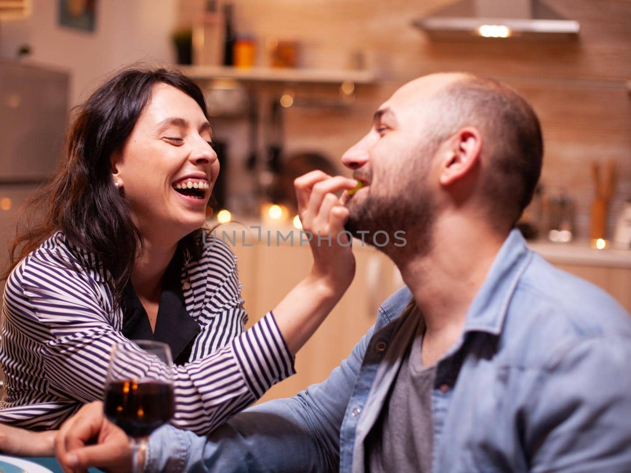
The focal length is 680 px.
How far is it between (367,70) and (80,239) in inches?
105

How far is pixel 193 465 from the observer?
1041 millimetres

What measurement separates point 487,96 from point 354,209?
27cm

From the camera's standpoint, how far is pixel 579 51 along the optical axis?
3.51m

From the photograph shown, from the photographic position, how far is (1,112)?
2.57 meters

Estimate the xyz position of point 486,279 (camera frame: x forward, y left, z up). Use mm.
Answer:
(967, -242, -61)

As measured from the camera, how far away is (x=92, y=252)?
4.34 ft

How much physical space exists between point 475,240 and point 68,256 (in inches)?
29.4

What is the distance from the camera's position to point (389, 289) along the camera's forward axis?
320cm

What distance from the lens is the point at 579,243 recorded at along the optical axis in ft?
10.9

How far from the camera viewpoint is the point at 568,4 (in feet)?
11.5

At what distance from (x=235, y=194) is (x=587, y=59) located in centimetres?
204

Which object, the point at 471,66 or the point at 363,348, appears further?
the point at 471,66

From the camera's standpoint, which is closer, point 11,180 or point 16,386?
point 16,386

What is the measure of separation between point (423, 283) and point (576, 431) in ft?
1.11

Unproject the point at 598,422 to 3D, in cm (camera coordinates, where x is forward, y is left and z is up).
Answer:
(77, -32, -21)

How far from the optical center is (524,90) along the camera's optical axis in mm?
3574

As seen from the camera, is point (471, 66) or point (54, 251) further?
point (471, 66)

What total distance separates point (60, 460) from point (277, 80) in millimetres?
3058

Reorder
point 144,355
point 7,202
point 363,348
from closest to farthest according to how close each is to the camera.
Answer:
point 144,355 → point 363,348 → point 7,202

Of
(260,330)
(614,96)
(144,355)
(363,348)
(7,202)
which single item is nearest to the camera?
(144,355)

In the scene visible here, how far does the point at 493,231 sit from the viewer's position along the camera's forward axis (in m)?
1.03

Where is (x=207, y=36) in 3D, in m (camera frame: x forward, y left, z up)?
(3.66, 0.58, 1.08)
